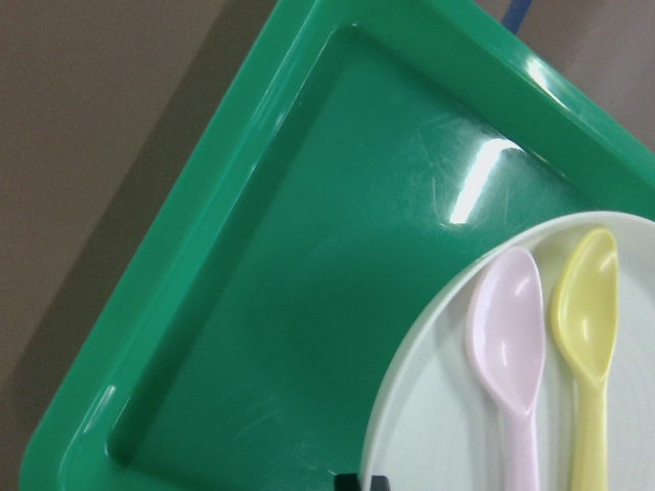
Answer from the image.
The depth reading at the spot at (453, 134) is 8.9 in.
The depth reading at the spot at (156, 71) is 7.7 in.
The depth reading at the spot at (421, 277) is 8.9 in.
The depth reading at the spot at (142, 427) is 7.7 in.
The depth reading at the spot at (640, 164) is 8.8 in.
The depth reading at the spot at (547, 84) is 8.1 in.
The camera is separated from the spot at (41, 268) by 7.3 in.
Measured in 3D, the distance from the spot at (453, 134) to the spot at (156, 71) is 5.3 in.
